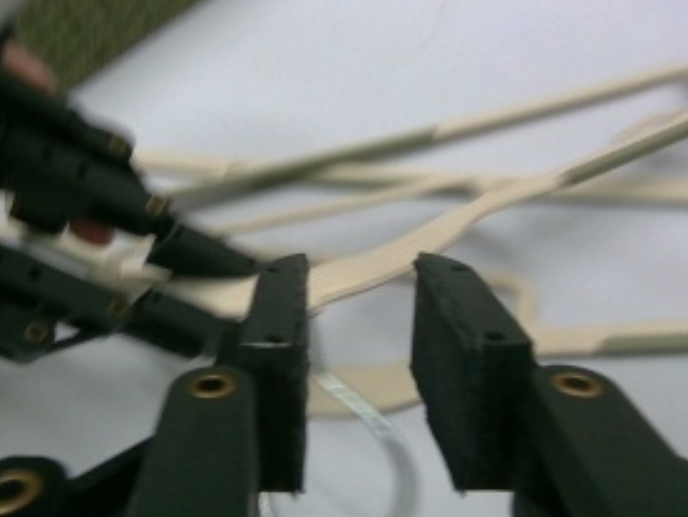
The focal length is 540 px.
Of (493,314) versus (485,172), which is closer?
(493,314)

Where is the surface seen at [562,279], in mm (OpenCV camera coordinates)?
(80, 8, 201)

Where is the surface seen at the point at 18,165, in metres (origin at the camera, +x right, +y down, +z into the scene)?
(-0.094, -0.027, 0.151)

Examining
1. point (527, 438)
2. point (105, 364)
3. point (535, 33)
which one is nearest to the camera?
point (527, 438)

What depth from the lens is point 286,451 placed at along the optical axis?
0.254 feet

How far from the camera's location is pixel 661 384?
0.174m

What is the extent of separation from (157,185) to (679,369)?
23.2 centimetres

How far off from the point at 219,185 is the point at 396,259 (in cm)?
10.4

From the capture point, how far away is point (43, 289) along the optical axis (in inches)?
5.17

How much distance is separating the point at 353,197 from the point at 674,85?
15.4 cm

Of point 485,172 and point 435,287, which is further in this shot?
point 485,172

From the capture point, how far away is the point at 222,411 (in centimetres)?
6.4

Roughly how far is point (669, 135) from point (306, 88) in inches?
6.80

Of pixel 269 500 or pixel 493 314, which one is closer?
pixel 493 314

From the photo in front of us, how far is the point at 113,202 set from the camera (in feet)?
0.542

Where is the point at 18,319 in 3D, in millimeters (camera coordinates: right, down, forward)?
(-80, 15, 128)

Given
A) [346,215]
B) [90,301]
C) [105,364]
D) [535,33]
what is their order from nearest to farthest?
[90,301]
[105,364]
[346,215]
[535,33]

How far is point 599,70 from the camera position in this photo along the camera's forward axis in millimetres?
266

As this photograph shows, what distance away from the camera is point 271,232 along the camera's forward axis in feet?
0.778

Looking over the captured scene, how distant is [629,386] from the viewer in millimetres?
175

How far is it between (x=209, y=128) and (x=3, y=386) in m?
0.158

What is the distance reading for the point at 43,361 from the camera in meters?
0.214

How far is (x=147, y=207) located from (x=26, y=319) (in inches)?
2.08
